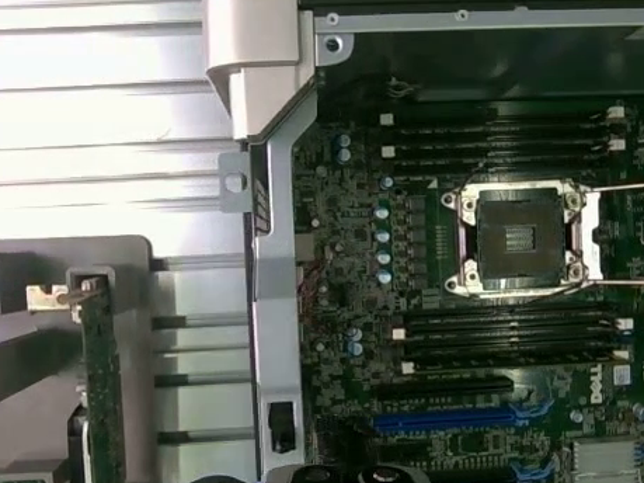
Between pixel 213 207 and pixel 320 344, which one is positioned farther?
pixel 213 207

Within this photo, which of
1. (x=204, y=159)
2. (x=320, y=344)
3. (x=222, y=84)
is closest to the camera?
(x=222, y=84)

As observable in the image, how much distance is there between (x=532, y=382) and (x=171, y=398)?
243mm

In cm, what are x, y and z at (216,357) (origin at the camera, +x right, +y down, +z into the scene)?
(-7.2, 7.9, 37.3)

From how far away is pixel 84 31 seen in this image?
1.216 ft

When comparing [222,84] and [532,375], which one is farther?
[532,375]

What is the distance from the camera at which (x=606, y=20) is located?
0.710ft

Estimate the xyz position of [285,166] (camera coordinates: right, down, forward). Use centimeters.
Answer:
(-1.5, -3.0, 22.5)

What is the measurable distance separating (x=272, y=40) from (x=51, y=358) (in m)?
0.263

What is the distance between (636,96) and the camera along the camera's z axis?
0.370 meters

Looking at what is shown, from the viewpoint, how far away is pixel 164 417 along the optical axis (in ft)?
1.222

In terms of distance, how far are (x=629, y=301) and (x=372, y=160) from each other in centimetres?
19.6

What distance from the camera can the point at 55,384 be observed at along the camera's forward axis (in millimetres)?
364

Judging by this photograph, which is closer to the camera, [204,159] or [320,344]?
[320,344]

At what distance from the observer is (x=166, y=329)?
14.68 inches

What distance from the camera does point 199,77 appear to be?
0.373 metres

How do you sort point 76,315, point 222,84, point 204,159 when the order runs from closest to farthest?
point 222,84 < point 76,315 < point 204,159

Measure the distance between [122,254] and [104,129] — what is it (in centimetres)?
8.5

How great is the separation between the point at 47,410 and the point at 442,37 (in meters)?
0.335

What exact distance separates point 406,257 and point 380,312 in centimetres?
3.9

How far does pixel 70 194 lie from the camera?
0.371 metres

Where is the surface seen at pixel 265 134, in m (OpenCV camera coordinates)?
(-0.022, -0.042, 0.219)

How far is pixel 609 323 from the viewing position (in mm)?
361
